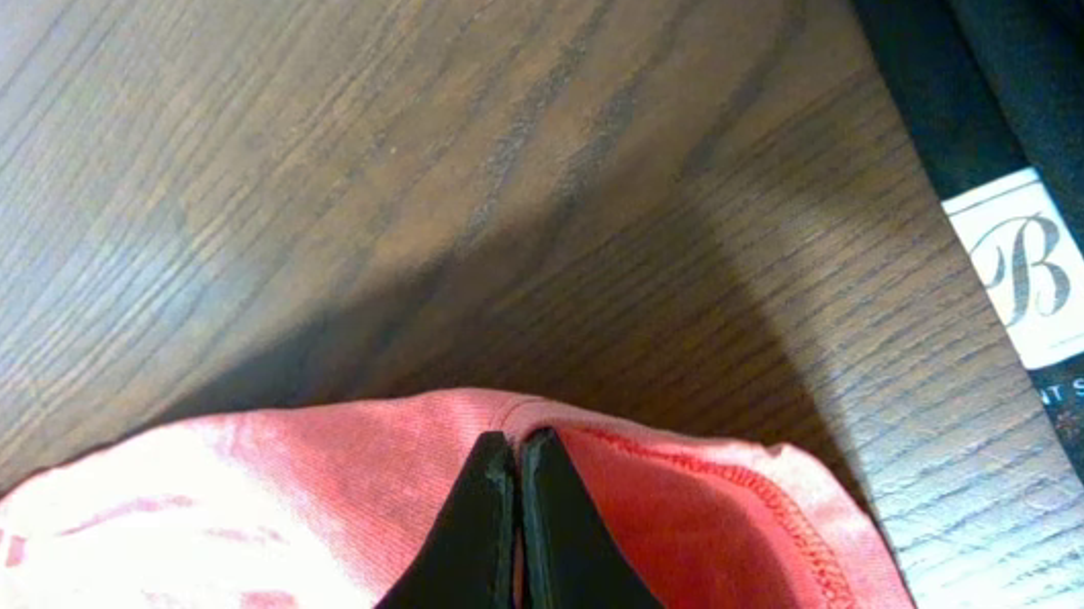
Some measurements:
The small white label at <1048, 301>, length end to end?
A: 5.8 cm
B: 3.6 cm
=> B
